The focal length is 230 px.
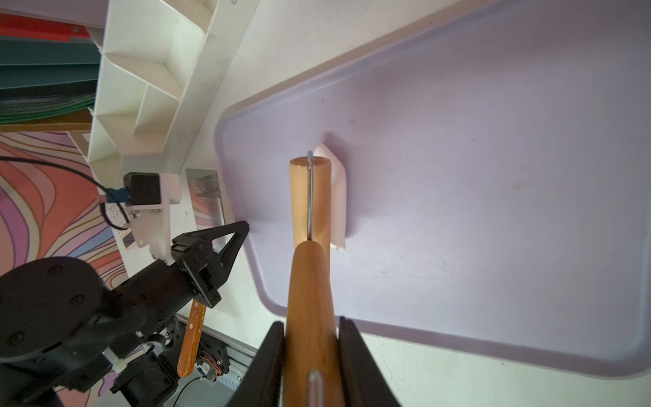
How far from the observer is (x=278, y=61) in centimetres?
24.0

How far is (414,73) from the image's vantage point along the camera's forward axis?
0.188 metres

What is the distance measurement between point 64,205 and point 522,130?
82.2 centimetres

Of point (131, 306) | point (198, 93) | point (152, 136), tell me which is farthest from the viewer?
point (152, 136)

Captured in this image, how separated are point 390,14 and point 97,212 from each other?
2.443 feet

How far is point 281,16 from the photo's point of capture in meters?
0.226

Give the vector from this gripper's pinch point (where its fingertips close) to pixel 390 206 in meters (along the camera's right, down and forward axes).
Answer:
(0.072, -0.048, 0.131)

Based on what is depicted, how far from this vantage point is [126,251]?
0.558 meters

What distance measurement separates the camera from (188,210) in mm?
387

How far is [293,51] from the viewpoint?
0.230m

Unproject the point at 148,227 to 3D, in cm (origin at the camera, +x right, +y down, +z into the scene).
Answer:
(-17.6, 2.4, 24.0)

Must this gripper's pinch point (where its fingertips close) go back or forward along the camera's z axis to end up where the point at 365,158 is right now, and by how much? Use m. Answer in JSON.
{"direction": "forward", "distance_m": 0.130}

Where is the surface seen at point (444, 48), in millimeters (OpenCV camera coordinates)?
(99, -112, 175)

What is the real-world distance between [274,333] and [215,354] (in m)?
0.481

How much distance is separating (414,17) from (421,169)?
0.112 meters

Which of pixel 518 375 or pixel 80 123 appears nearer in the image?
pixel 518 375

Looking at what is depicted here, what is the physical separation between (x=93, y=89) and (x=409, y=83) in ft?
1.155

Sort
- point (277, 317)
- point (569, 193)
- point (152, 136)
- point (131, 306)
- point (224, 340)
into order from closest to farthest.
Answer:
point (569, 193)
point (131, 306)
point (152, 136)
point (277, 317)
point (224, 340)

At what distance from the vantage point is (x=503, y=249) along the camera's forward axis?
192mm

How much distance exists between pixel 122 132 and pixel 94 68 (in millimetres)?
66

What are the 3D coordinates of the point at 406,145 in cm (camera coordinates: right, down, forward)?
(8.1, -4.9, 20.5)

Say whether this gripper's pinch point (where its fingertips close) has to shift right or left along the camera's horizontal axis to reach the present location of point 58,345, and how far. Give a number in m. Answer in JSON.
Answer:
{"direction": "left", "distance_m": 0.170}

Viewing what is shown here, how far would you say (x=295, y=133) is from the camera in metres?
0.253

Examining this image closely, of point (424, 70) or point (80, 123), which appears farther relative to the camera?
point (80, 123)

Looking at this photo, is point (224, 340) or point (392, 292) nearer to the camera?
point (392, 292)

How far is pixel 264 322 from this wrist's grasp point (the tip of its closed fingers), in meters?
0.318

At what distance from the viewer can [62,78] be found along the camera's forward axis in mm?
239
